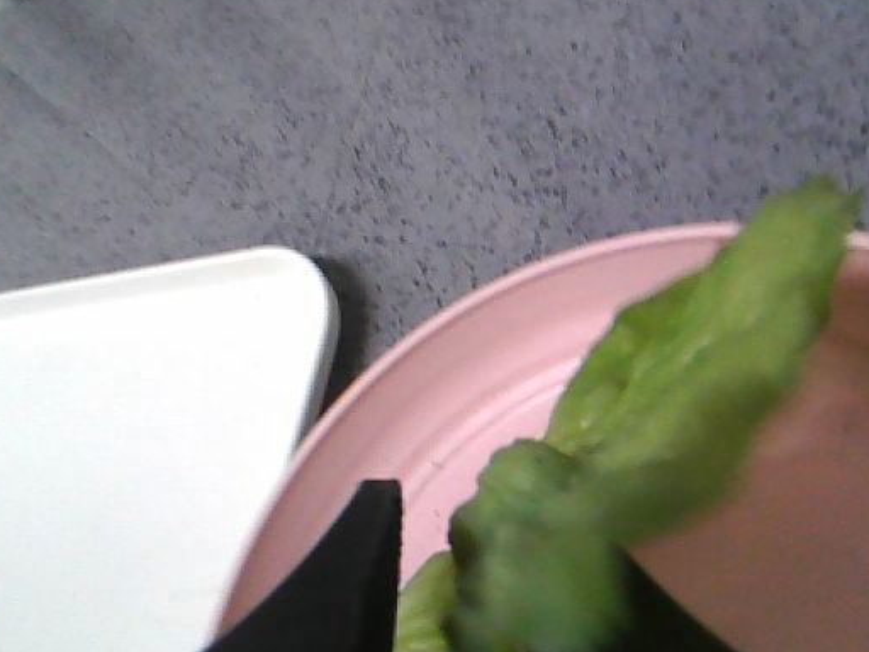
sideways + vertical offset from gripper axis to the pink plate
[cm] right: 7.4, then down: 2.8
Depth reading at the pink plate (cm)? 16.2
